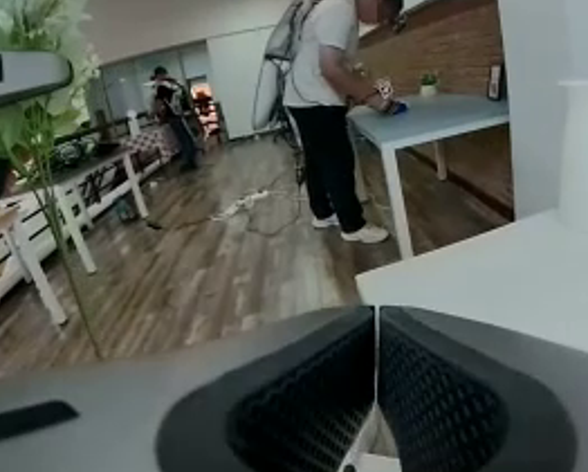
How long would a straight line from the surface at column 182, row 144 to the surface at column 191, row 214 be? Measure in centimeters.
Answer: 180.4 centimeters
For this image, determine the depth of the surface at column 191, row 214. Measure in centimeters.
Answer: 331.3 centimeters
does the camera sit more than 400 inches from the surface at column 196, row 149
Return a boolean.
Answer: false
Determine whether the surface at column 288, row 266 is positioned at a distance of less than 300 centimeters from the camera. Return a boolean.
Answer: true
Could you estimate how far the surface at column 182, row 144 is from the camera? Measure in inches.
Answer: 184.2 inches
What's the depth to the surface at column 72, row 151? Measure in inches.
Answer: 117.3 inches
